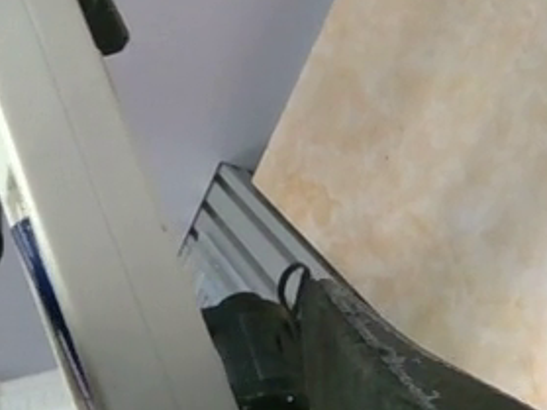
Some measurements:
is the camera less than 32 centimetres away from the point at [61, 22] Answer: yes
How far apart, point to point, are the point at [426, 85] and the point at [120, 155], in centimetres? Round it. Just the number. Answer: 50
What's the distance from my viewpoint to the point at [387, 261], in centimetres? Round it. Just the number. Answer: 61
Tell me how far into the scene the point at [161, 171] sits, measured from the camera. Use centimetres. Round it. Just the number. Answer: 79
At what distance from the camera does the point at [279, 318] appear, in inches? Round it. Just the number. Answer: 20
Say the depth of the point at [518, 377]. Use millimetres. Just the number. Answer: 501
